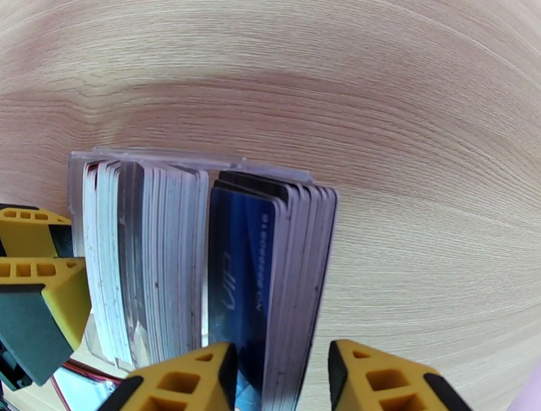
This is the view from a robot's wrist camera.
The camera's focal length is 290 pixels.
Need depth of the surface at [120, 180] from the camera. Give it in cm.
8.7 cm

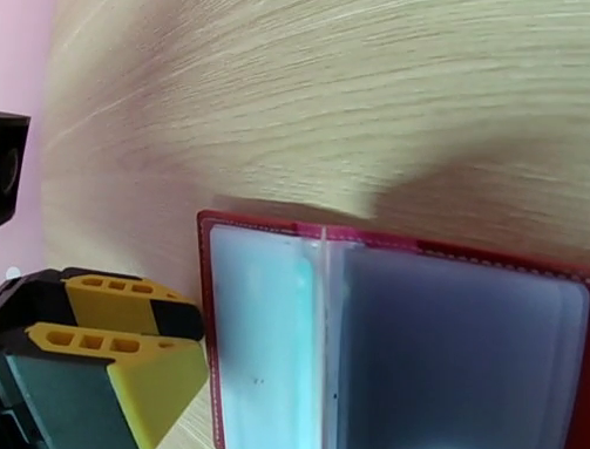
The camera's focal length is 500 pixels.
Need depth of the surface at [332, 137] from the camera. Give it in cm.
13.9 cm

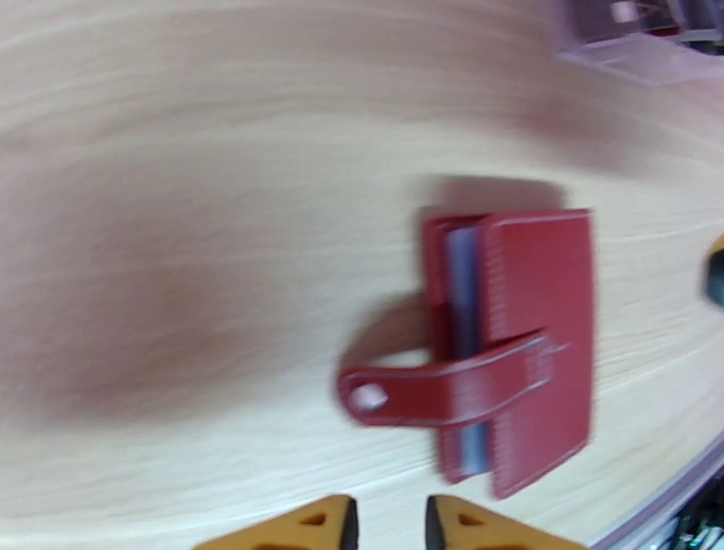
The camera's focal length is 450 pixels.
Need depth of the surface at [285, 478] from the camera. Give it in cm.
14.3 cm

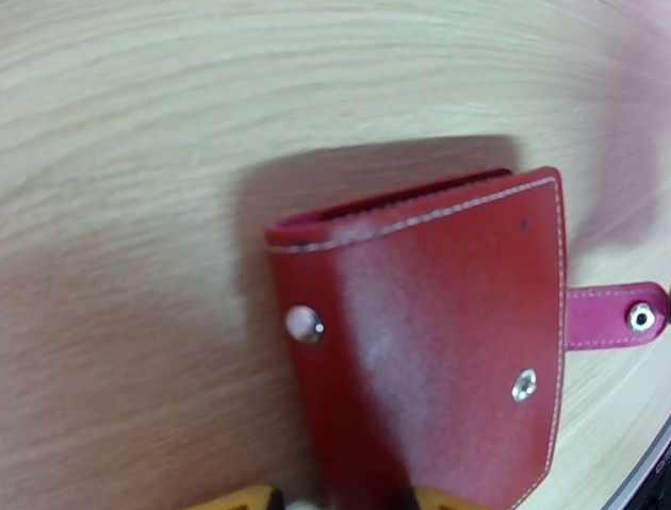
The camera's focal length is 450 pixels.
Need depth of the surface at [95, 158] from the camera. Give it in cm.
6.5 cm

